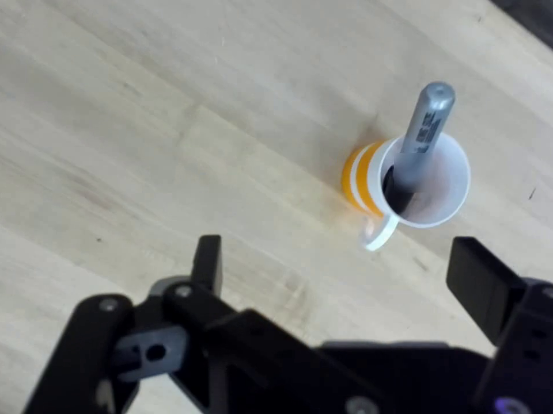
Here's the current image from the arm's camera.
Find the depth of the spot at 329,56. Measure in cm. 37.9
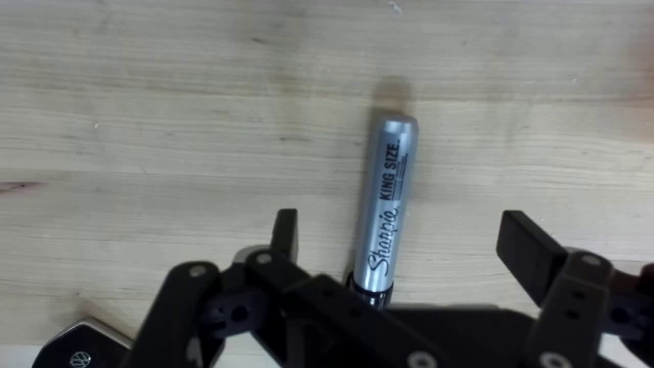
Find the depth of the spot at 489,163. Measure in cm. 18.7
